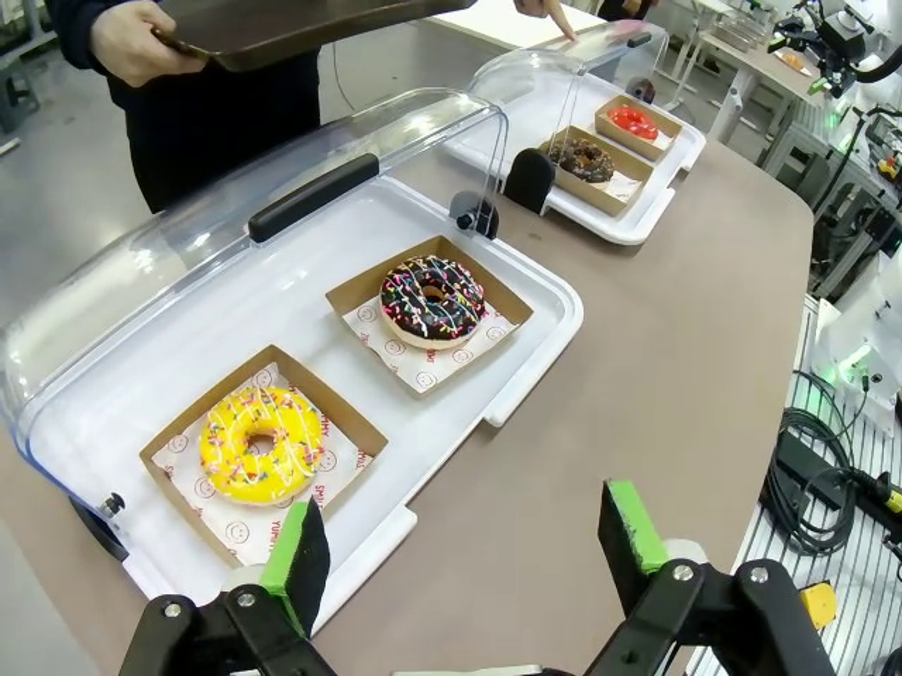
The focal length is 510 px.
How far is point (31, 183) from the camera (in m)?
1.800
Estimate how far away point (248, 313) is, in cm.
45.0
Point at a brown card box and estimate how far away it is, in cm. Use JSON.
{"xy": [336, 409], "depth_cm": 38.6}
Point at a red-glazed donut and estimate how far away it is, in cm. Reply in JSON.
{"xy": [627, 119], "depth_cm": 74.4}
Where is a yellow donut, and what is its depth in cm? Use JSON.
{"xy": [243, 475], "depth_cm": 33.1}
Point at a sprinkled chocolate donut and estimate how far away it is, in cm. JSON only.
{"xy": [433, 302], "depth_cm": 44.5}
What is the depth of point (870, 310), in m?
0.661
